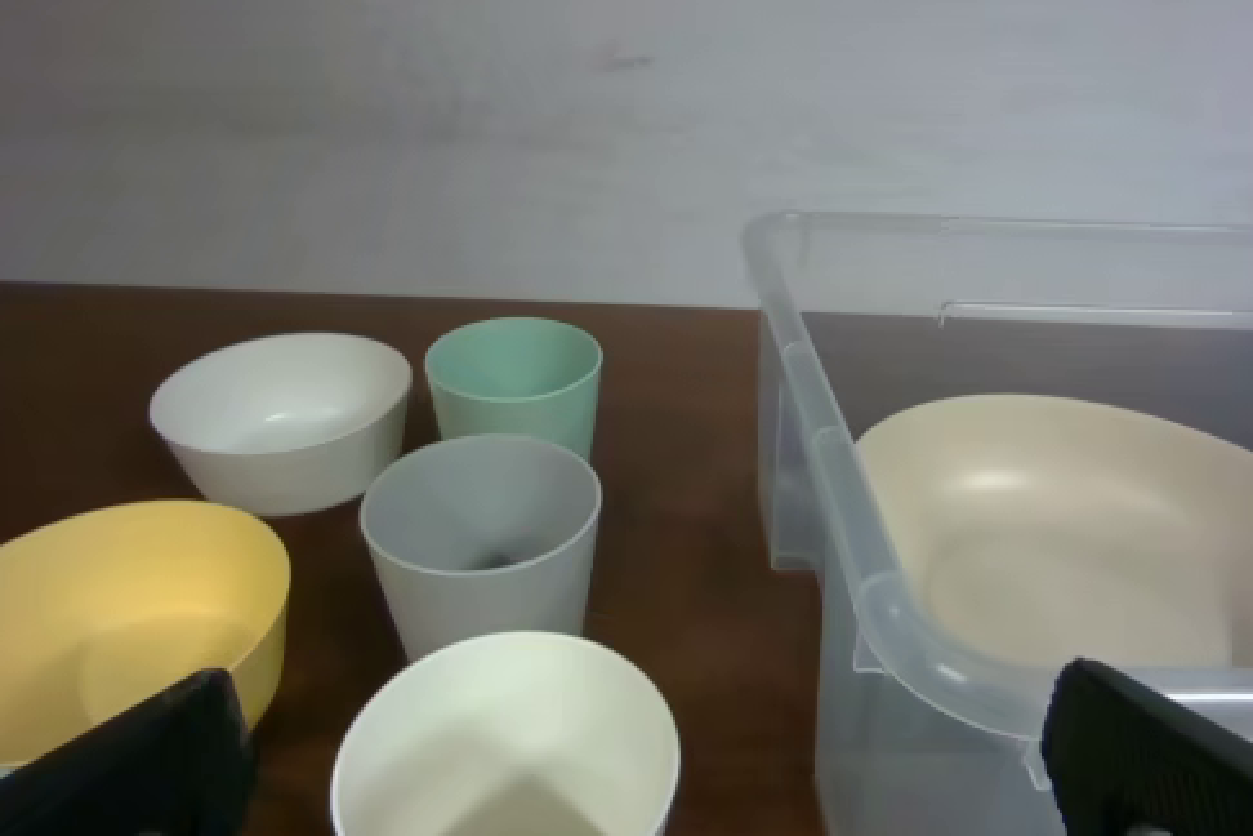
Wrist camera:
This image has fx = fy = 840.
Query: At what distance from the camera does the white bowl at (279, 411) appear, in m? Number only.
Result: 0.451
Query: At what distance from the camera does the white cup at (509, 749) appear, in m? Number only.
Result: 0.232
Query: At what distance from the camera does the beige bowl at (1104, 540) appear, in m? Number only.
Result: 0.357
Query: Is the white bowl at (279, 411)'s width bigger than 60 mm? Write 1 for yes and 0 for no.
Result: 1
